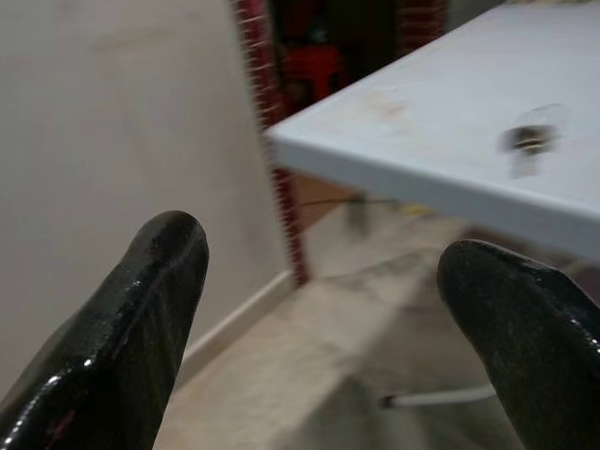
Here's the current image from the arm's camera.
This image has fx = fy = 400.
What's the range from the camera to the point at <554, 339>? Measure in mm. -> The camera sees the point at <554, 339> at a depth of 66 millimeters.
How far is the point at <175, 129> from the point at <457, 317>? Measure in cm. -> A string stretched from the point at <175, 129> to the point at <457, 317> would measure 85.3 centimeters.
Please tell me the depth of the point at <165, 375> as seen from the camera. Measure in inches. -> The point at <165, 375> is at a depth of 3.0 inches.
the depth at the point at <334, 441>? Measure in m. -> From the lens, the point at <334, 441> is about 0.871 meters away.
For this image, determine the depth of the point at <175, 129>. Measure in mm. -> The estimated depth of the point at <175, 129> from the camera is 859 millimeters.
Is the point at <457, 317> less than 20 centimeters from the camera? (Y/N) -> Y
